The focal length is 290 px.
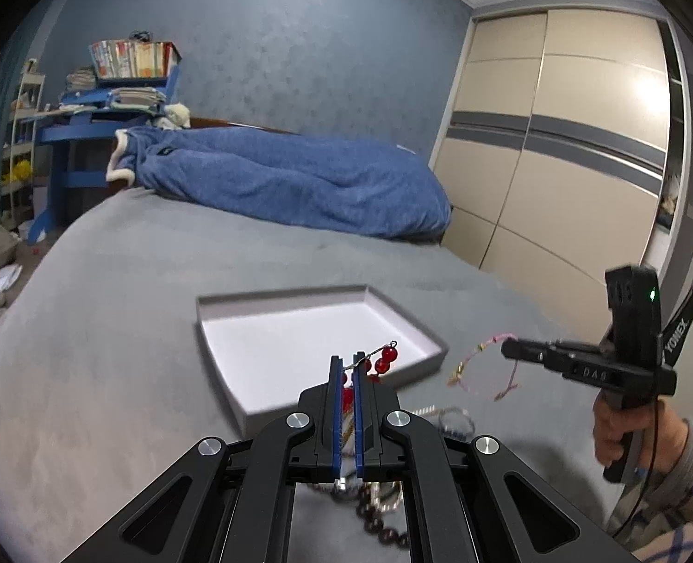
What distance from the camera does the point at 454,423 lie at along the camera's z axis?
0.942ft

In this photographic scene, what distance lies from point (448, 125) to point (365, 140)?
1.056m

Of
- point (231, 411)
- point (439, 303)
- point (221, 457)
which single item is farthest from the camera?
point (439, 303)

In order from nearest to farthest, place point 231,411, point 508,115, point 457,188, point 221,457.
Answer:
point 221,457 < point 231,411 < point 508,115 < point 457,188

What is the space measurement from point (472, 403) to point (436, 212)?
0.943 metres

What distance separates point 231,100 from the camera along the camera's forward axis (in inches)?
54.67

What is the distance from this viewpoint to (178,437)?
0.183 m

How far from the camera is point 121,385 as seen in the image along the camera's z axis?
0.199 m

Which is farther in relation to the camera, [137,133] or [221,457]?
[137,133]

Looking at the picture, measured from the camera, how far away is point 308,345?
1.173 ft

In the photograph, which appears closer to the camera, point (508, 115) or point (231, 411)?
point (231, 411)

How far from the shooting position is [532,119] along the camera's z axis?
125.2 cm

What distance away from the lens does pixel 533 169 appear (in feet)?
4.228

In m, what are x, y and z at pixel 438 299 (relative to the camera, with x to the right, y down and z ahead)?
(0.220, 0.041, 0.655)

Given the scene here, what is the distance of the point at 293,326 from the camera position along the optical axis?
387mm

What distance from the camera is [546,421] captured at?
0.308 meters

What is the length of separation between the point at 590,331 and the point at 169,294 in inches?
61.08

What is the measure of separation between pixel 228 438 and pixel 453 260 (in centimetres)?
102.3

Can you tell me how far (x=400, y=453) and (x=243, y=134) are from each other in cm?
132.9

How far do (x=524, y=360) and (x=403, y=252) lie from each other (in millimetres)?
781

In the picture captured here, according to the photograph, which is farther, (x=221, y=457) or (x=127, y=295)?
(x=127, y=295)

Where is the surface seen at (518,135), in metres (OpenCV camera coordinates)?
(1.059, -0.918, 1.366)

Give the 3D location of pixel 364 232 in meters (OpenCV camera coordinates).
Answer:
(0.069, -0.190, 1.084)
